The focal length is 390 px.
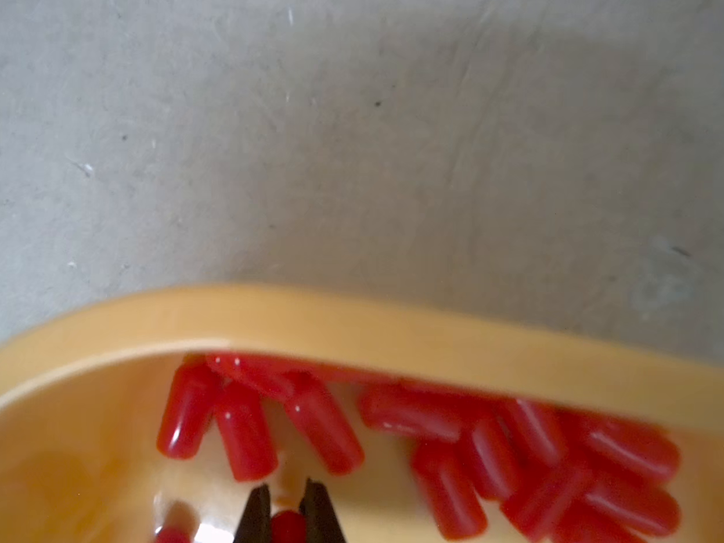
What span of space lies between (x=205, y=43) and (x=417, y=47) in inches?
2.10

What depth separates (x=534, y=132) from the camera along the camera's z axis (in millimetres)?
109

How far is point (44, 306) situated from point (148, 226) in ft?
0.12

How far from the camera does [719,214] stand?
0.379 ft

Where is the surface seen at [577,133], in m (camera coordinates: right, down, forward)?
(0.051, -0.031, 0.110)

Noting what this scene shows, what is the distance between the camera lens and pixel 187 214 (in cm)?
9.7

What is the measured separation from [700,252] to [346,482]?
0.338 feet

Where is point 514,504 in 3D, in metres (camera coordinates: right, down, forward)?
(0.036, 0.053, 0.103)

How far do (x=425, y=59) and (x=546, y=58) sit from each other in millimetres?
29

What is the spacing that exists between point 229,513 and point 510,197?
0.351 ft

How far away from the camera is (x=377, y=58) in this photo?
0.10 m

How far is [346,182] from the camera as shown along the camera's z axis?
103mm

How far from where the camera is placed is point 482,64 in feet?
0.35

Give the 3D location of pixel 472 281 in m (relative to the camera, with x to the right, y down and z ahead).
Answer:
(0.027, 0.003, 0.108)

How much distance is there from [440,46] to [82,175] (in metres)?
0.10

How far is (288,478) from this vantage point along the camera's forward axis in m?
0.10

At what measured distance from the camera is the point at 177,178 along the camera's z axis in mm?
97

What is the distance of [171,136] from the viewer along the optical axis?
0.314 ft
